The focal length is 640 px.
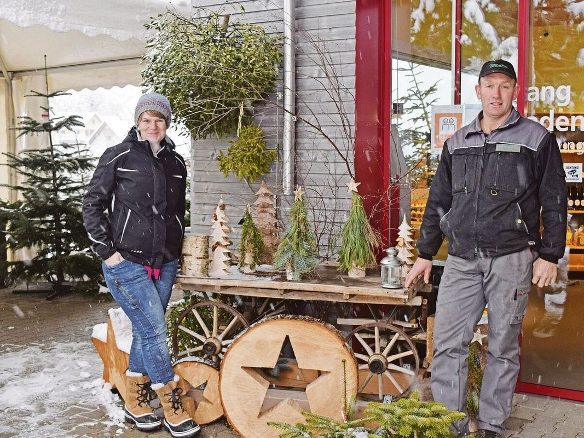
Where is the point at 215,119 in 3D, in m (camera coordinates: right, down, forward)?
(-0.63, -0.82, 5.34)

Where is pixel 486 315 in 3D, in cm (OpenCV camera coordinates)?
(146, 72, 479)

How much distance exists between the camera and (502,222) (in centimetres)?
358

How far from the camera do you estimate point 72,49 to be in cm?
841

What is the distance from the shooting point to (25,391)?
4977 mm

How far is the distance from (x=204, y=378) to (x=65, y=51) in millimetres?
5805

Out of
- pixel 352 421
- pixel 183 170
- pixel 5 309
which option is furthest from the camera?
pixel 5 309

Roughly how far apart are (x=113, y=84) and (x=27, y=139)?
1.75 meters

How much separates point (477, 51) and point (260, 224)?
2090 millimetres

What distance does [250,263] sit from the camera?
4.73 m

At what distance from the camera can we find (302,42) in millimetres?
5414

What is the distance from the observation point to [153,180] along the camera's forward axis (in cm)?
412

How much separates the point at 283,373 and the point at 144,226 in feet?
4.85

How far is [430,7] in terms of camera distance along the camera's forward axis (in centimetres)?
498

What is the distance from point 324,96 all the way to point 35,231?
473 cm

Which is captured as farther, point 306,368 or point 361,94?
point 361,94

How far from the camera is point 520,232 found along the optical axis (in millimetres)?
3568

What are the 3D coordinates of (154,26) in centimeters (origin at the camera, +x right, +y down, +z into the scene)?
(-119, -166, 559)

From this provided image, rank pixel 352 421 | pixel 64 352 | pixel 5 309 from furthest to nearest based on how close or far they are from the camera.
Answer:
pixel 5 309
pixel 64 352
pixel 352 421

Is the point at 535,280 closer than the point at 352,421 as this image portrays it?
No

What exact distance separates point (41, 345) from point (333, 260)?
308 cm

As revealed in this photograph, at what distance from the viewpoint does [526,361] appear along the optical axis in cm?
467

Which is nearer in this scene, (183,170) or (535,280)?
(535,280)
